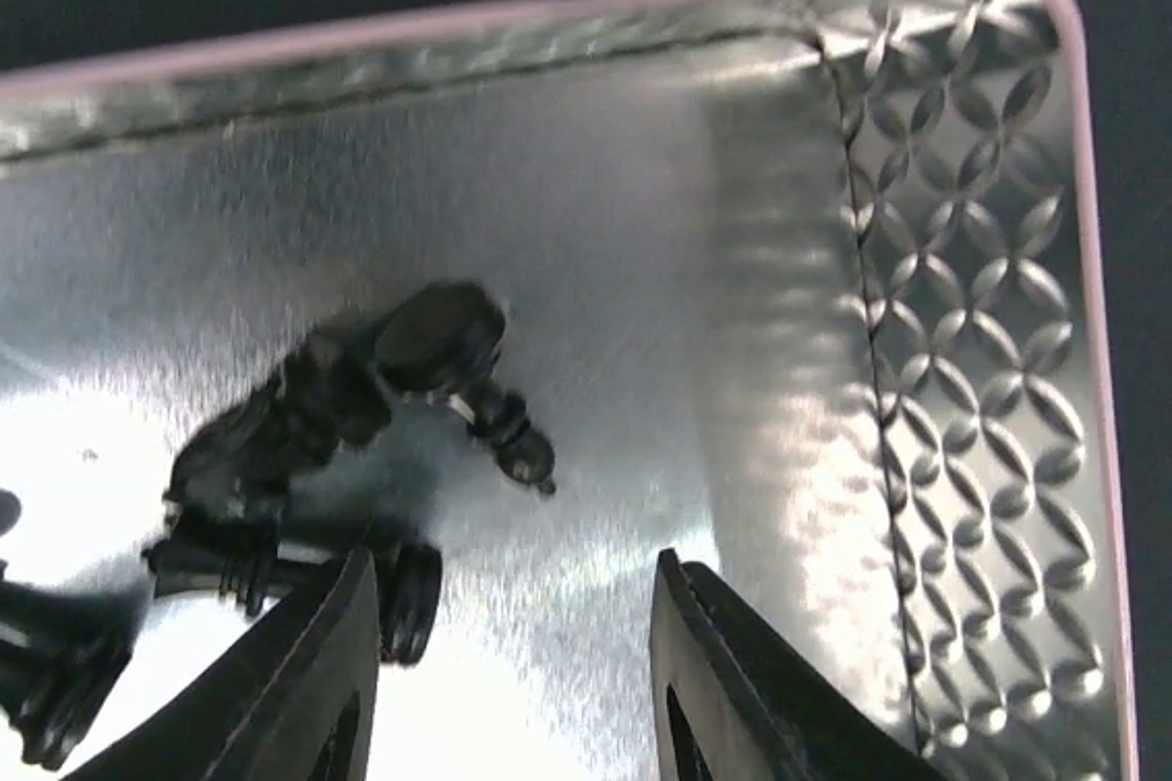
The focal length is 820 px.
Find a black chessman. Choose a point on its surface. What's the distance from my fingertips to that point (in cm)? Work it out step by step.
Where the fingertips would meet: pixel (518, 603), depth ≈ 9.6 cm
Black chessman: pixel (317, 405), depth ≈ 10.9 cm
Ahead = object depth - fingertip depth = 10.9 - 9.6 = 1.3 cm
Right of the fingertips ≈ -2.7 cm
Down from the fingertips ≈ -2.2 cm
Straight-line distance = √(ahead² + right² + down²) = √(1.3² + (-2.7)² + (-2.2)²) = 3.7 cm
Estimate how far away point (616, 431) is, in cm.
14.1
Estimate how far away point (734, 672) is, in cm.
6.5
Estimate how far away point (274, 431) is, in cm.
11.1
